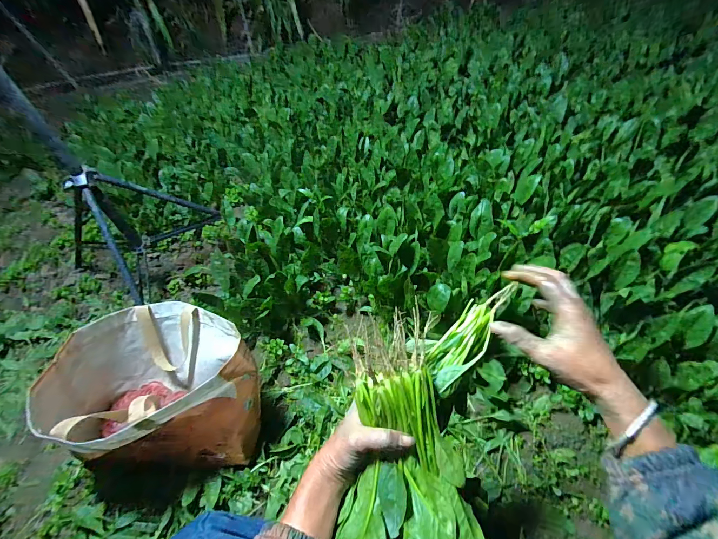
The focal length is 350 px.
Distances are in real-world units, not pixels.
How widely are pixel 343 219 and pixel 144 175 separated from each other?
2.359 ft

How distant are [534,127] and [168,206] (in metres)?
1.184

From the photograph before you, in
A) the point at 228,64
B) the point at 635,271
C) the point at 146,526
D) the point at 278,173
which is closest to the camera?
the point at 146,526

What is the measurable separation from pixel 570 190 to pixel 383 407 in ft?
2.804

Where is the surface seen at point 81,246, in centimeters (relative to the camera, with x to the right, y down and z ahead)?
(-82.4, -6.8, 103.7)

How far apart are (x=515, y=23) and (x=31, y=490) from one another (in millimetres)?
2575

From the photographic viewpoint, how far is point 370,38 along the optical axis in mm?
1946

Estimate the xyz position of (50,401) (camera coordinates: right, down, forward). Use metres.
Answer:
(-0.571, 0.243, 0.644)

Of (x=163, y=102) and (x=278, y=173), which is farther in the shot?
(x=163, y=102)

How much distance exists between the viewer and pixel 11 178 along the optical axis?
1601 mm

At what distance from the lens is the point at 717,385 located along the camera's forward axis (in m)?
0.612

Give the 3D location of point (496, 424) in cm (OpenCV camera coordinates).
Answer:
(28.7, 32.3, 72.7)

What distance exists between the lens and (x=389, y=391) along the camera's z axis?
1.192 ft

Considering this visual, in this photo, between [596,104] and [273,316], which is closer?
[273,316]

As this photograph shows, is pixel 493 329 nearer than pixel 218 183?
Yes

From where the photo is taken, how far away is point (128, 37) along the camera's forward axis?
6.659 ft

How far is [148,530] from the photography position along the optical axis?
0.641 metres

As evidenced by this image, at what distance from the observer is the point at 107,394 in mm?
741

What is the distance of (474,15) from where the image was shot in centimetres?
205.3

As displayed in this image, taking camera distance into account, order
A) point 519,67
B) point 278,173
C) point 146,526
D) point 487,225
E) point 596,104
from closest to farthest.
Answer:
point 146,526 < point 487,225 < point 278,173 < point 596,104 < point 519,67

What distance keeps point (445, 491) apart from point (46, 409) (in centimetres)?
72.5

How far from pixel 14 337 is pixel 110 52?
6.135 feet

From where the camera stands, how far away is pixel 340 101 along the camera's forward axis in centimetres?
136.9
